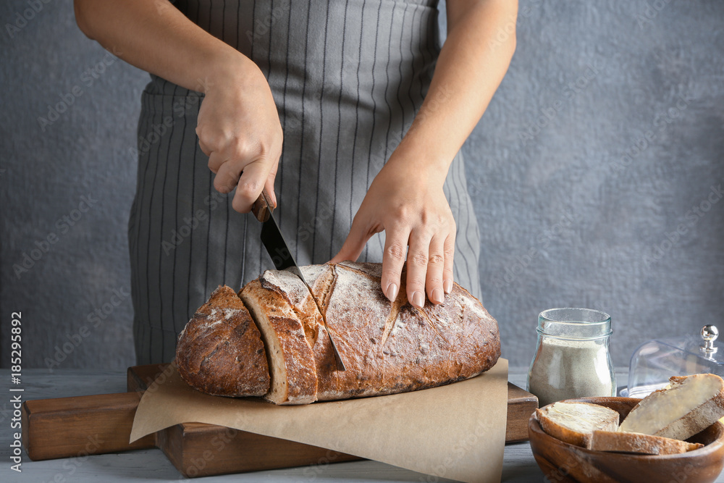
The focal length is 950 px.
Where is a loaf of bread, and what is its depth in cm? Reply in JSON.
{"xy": [357, 336], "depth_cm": 105.6}
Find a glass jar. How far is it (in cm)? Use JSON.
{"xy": [572, 355], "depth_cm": 104.0}
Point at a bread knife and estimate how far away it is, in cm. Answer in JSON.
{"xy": [284, 256], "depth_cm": 111.2}
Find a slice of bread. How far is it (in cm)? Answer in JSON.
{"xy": [639, 444], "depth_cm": 83.9}
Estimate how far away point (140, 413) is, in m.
0.978
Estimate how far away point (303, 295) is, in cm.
106.6
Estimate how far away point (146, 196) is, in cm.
131.8
